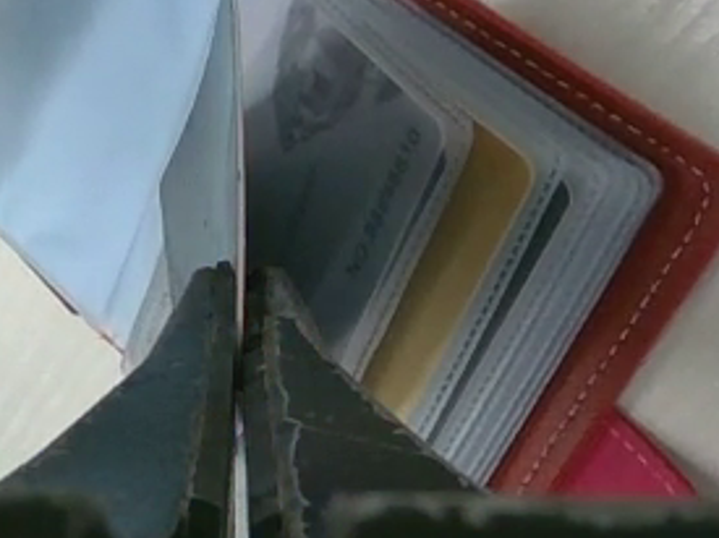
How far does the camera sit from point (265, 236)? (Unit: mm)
180 mm.
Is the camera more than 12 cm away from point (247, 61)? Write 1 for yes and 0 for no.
1
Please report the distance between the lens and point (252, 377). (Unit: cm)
10.6 cm.
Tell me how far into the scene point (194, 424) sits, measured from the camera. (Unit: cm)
9.3 cm.
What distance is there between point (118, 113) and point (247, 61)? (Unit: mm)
42 mm.
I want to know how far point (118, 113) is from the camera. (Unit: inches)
8.5 in.
